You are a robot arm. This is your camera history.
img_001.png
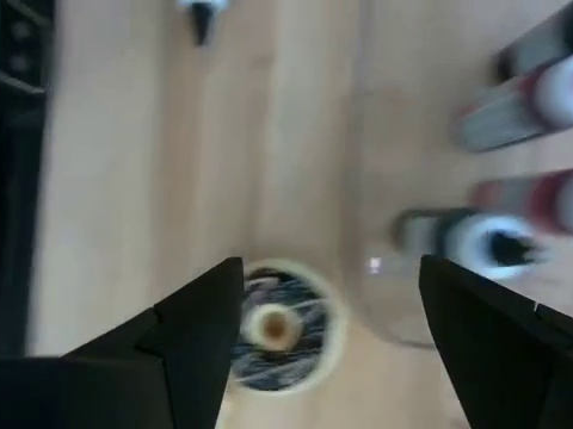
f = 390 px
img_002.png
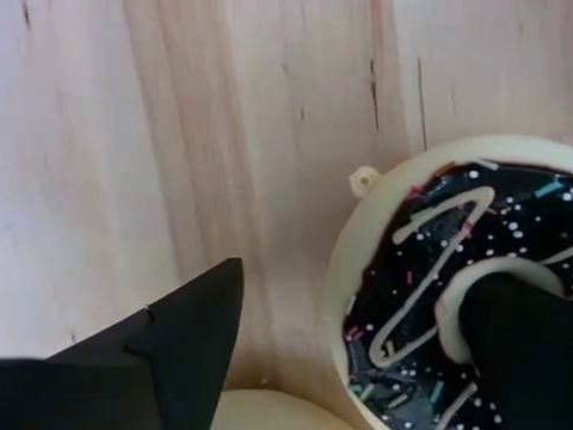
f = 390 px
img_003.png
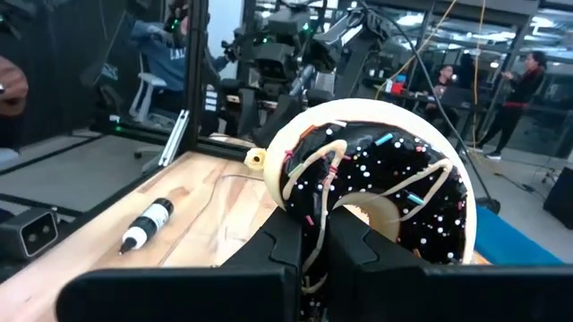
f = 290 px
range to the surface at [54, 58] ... 2.443 m.
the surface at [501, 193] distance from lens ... 3.199 m.
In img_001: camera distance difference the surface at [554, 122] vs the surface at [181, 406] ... 0.107 m.
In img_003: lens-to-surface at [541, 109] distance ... 4.036 m.
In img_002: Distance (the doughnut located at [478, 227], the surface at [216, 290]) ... 0.057 m.
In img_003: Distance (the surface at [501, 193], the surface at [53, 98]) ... 4.591 m.
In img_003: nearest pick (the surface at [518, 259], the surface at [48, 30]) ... The surface at [518, 259].
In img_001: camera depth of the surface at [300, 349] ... 0.226 m.
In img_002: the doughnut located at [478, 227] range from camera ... 0.076 m.
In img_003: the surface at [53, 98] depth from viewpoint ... 2.521 m.
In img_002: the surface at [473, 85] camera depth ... 0.097 m.
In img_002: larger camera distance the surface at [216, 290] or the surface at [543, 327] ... The surface at [216, 290].
